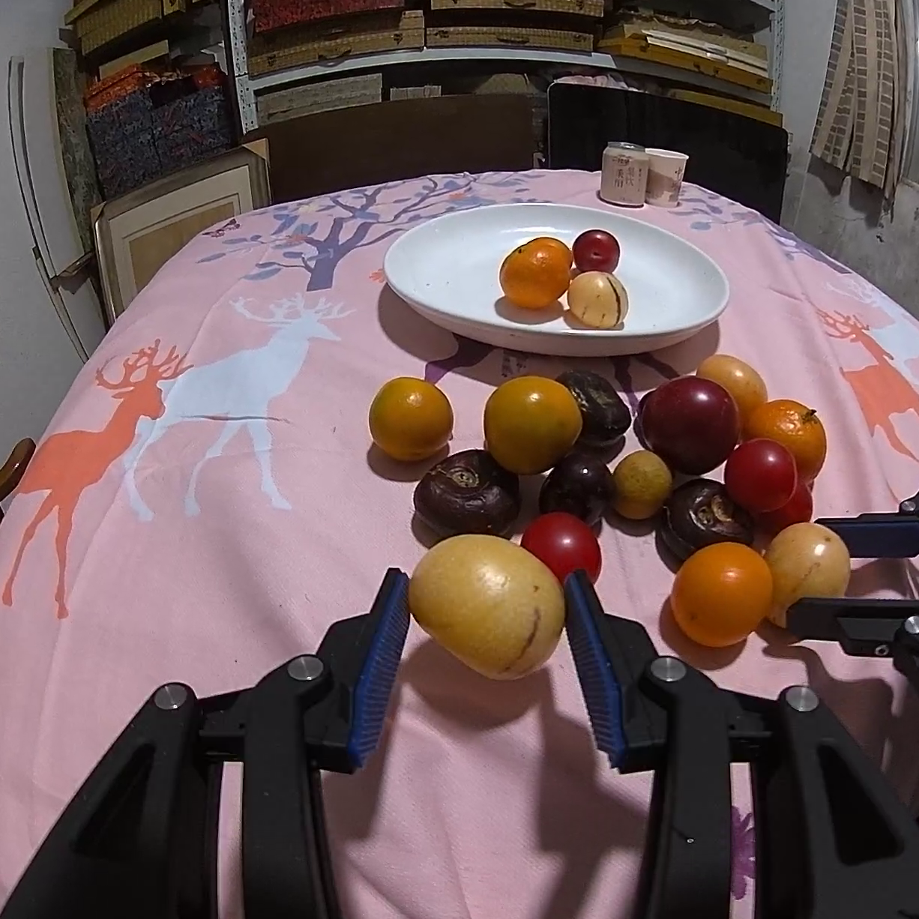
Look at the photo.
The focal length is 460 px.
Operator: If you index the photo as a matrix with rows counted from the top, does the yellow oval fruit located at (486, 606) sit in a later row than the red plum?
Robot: Yes.
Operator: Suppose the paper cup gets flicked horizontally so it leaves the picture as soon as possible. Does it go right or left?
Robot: Right.
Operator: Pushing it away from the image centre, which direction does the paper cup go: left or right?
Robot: Right.
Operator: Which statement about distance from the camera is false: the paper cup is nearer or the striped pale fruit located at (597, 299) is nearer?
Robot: The paper cup is nearer.
